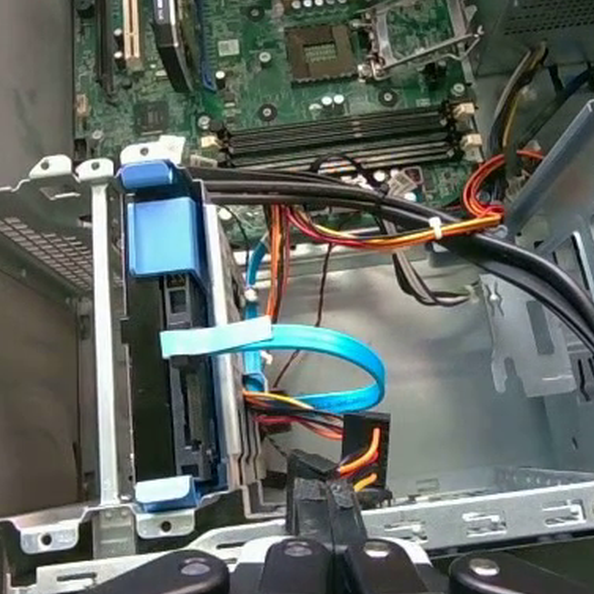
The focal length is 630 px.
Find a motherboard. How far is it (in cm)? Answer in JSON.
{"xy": [287, 38], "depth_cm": 40.0}
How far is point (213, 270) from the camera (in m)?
0.223
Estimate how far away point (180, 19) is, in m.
0.329
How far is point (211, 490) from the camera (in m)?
0.201
